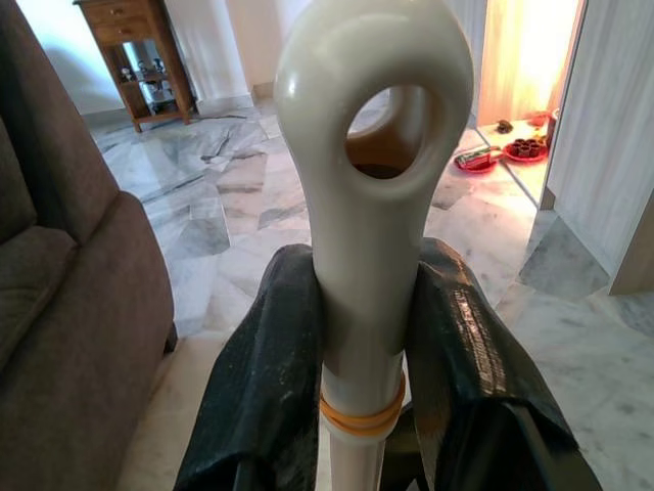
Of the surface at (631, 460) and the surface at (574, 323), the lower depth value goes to the surface at (631, 460).
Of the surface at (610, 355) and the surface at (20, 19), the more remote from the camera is the surface at (610, 355).
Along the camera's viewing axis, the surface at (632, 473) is 0.755 m out.
